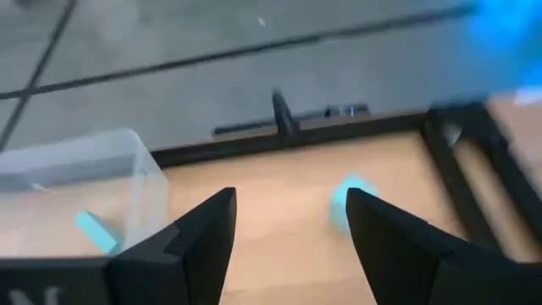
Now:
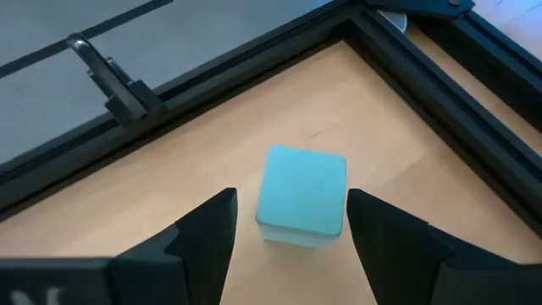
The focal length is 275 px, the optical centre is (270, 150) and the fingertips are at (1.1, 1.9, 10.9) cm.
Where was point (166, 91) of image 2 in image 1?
[306, 130]
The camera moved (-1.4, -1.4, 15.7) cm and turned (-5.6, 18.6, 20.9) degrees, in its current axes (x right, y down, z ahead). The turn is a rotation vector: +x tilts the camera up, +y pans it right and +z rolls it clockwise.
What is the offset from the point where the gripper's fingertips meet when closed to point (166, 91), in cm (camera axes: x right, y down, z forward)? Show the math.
Same point in image 1: (306, 130)
Lens distortion: small
Without the rotation = (306, 130) rotated by (5.6, -18.6, -20.9) degrees = (203, 107)
Parallax in x = 203 - 166 = 37 px
Pixels from centre = 203 - 270 = -67 px
Depth = (focal length * move right - pixels from centre * move ahead) / parallax = (275 * (-1.4) - (-67) * 15.7) / 37 = (-385 - (-1051.9)) / 37 = 666.9 / 37 = 18.0 cm
Right of the camera = (x - centre x) * depth / focal length = (166 - 270) * 18.0 / 275 = -6.8 cm
Down from the camera = (y - centre y) * depth / focal length = (91 - 150) * 18.0 / 275 = -3.9 cm
Offset = (right, down, depth) - fingertips = (-6.8, -3.9, 18.0) - (1.1, 1.9, 10.9) = (-7.9, -5.8, 7.1) cm
Between the fingers? no
